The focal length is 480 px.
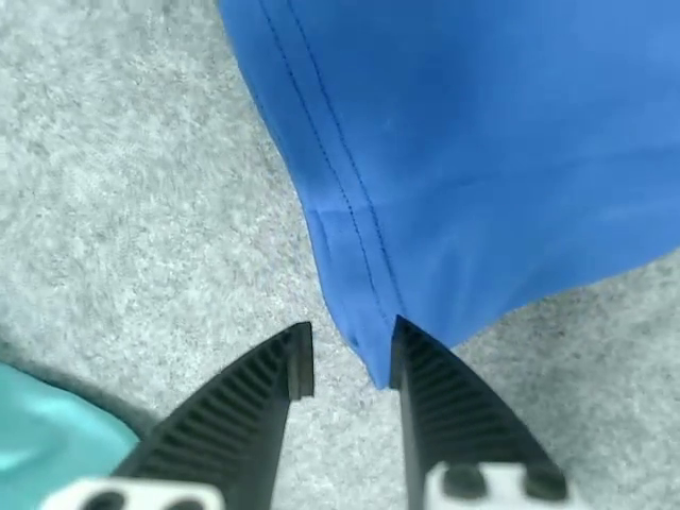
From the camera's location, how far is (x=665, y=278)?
0.202 metres

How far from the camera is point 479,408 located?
0.094m

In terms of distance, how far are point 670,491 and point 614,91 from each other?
7.84 inches

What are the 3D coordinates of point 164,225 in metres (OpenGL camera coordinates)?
(-0.071, 0.013, -0.196)

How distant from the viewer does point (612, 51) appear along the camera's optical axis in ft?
0.562

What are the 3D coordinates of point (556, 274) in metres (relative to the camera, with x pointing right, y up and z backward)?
(0.090, -0.007, -0.199)

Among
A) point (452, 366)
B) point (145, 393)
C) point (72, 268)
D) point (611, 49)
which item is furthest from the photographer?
point (145, 393)

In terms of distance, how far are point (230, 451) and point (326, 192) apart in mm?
121

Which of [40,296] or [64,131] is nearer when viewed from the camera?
[64,131]

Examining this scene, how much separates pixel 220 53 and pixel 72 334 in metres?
0.137

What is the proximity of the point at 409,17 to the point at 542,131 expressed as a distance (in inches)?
2.55

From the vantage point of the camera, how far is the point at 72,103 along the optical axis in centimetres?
18.0

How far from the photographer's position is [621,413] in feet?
0.737

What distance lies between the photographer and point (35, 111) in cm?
18.1

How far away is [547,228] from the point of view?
0.192 m

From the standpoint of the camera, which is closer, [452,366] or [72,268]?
[452,366]

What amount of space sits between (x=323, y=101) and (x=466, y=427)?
12.9 cm

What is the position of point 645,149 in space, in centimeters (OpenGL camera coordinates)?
(11.6, 4.1, -18.2)

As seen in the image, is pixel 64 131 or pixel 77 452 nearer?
pixel 64 131

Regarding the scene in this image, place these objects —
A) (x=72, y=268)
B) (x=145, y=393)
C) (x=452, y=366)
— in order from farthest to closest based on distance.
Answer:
1. (x=145, y=393)
2. (x=72, y=268)
3. (x=452, y=366)

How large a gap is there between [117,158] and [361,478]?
7.34 inches

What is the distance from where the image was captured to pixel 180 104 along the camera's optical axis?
180 mm

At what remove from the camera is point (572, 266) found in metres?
0.198
